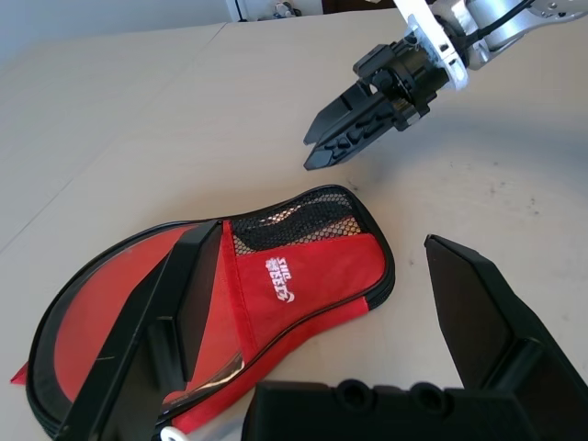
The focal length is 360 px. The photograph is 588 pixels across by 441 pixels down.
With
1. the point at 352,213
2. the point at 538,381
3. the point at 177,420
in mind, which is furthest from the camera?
the point at 352,213

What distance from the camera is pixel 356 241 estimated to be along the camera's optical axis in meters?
0.280

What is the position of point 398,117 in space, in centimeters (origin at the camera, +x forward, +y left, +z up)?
(26.5, -7.6, 7.7)

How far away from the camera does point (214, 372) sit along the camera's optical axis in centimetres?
23.0

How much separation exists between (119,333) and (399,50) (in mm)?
267

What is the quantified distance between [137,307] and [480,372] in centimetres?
8.4

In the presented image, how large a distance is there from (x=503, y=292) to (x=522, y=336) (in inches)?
0.57

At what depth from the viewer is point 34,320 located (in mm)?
316

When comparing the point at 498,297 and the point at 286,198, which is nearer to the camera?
the point at 498,297

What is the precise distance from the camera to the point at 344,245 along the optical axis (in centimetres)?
27.9

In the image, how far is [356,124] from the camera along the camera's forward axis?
0.268 metres

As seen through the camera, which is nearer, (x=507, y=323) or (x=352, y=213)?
(x=507, y=323)

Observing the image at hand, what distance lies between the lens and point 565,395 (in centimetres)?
7.0

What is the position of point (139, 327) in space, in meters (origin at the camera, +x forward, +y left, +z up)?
(0.077, 0.033, -0.022)

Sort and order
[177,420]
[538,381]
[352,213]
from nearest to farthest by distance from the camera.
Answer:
[538,381] → [177,420] → [352,213]

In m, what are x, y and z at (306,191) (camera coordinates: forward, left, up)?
(0.324, -0.011, 0.028)

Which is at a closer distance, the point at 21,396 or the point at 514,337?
the point at 514,337

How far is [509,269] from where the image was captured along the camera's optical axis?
266 millimetres

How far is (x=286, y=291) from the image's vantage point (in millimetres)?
262

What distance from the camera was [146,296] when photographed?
86 mm

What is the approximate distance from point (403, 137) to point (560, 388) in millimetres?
344

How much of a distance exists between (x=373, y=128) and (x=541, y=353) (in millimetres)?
220

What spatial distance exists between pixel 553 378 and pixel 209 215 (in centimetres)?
32.1
